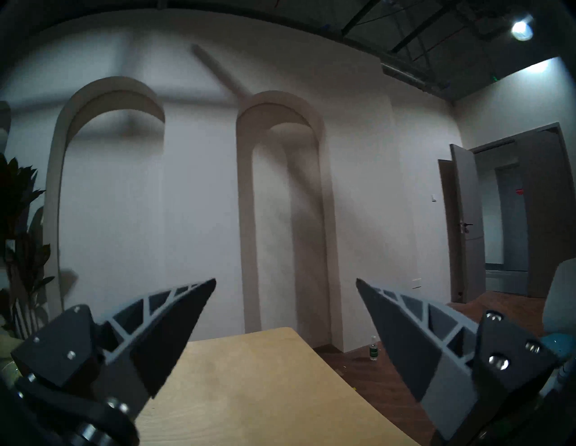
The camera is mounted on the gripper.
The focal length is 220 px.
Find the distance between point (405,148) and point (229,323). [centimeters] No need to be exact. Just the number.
262
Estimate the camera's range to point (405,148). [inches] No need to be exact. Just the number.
98
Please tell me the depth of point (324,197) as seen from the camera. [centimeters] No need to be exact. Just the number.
194
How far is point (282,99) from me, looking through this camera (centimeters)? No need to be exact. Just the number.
183
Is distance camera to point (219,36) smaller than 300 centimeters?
yes
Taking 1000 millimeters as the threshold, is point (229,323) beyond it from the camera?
yes
